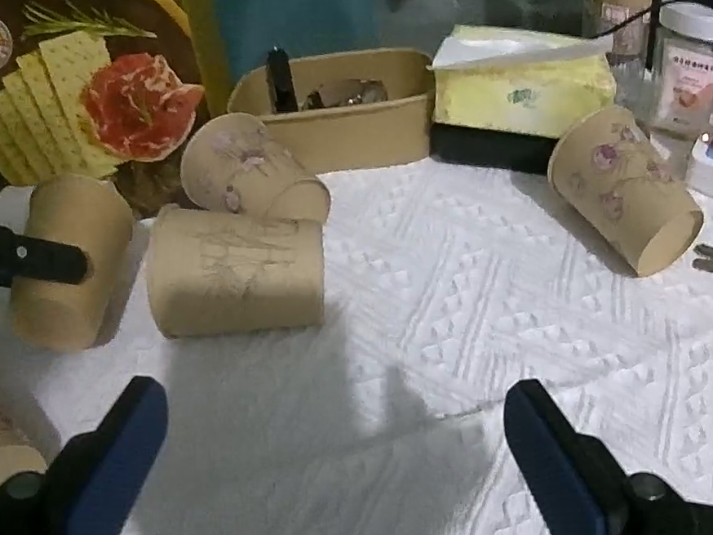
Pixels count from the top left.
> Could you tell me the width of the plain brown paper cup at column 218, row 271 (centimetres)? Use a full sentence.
The real-world width of the plain brown paper cup at column 218, row 271 is close to 5.9 cm.
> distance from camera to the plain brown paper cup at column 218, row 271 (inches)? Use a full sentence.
Measured from the camera, the plain brown paper cup at column 218, row 271 is 9.1 in away.
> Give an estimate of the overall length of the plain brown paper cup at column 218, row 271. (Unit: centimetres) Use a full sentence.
Tip to tip, the plain brown paper cup at column 218, row 271 measures about 8.5 cm.
